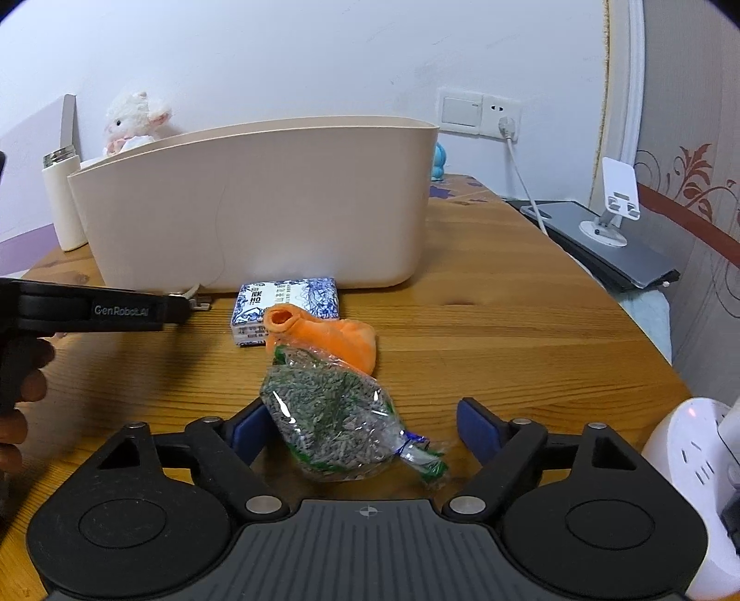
From the camera's point of view, how much farther is the surface at (629, 149) than the table located at (509, 333) (m)?
0.321
Which is farther out, the herb bag located at (333, 416) or the surface at (463, 354)?
surface at (463, 354)
Camera-to-surface at (423, 163) range (m)?
0.200
